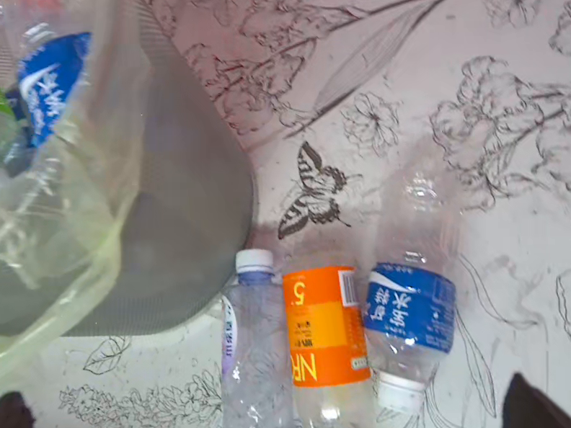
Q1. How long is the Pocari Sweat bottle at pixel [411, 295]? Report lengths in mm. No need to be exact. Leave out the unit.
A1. 209

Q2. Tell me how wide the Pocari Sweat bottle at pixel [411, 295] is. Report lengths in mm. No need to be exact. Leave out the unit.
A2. 56

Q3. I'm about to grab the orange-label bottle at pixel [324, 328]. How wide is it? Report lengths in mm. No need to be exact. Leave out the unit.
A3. 54

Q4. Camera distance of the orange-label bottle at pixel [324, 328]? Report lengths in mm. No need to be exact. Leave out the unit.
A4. 354

